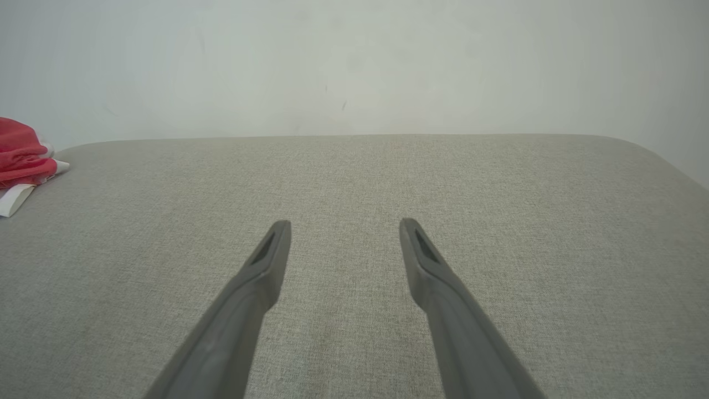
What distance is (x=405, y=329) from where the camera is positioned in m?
0.18

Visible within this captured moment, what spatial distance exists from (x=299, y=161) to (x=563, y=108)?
1.675 ft

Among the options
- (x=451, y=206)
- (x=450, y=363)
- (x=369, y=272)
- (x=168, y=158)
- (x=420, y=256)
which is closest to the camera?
(x=450, y=363)

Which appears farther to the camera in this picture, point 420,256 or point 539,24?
point 539,24

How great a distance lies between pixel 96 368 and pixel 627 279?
0.38 meters

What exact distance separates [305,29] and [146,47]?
0.35m

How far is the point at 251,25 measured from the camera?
1.636 ft

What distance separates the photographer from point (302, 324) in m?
0.19

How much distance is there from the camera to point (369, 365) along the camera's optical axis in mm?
165

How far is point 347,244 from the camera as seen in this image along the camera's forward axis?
233 millimetres

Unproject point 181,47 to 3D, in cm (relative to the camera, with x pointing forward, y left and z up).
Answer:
(54.1, 35.5, 35.3)

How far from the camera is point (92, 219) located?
287 millimetres

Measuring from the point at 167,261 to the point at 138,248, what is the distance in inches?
1.61

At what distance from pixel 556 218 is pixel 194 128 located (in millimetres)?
737

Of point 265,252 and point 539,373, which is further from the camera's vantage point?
point 539,373

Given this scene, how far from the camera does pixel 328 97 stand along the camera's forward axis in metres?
0.56

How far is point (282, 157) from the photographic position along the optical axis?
372 mm

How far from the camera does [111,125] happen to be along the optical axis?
2.230ft

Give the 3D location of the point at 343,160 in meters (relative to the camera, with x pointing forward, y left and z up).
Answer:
(0.349, 0.015, 0.077)

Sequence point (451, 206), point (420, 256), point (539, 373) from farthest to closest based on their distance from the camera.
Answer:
point (451, 206) → point (539, 373) → point (420, 256)

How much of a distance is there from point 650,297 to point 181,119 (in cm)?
82.9

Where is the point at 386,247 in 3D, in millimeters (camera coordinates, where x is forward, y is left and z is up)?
(228, -27, -23)

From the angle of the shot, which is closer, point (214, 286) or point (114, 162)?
point (214, 286)
